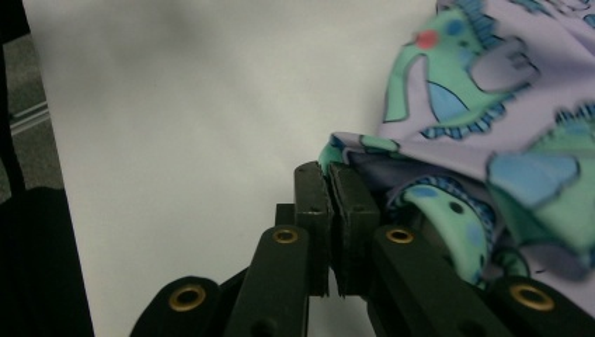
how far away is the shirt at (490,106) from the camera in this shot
11.4 cm.

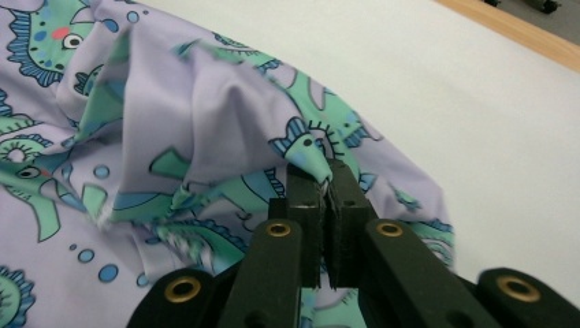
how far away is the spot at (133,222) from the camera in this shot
13.1 cm.

